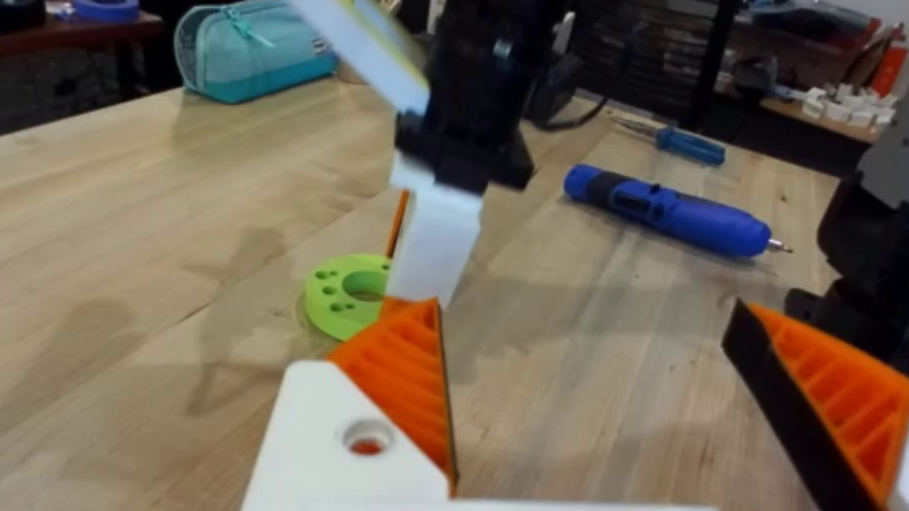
Width-wise, the blue screwdriver comes in at 1.7 in.
The longest measurement of the blue screwdriver is around 8.4 in.
The photo places the blue screwdriver at a depth of 24.1 in.
